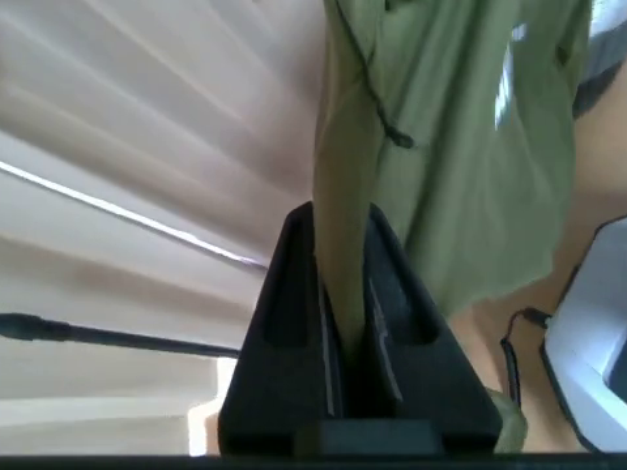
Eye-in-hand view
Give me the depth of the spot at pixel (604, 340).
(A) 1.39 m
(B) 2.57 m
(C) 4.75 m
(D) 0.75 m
(D) 0.75 m
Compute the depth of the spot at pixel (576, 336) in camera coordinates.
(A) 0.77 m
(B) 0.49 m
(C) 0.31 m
(A) 0.77 m
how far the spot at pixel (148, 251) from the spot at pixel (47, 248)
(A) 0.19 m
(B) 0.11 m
(A) 0.19 m
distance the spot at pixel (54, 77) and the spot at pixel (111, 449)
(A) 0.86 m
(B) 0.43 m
(A) 0.86 m
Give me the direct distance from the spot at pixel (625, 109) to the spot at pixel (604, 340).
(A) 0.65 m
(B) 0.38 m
(A) 0.65 m
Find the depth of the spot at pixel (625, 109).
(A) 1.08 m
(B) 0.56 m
(A) 1.08 m
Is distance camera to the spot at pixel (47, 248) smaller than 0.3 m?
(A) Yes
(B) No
(B) No
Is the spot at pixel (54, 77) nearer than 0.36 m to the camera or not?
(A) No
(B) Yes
(A) No
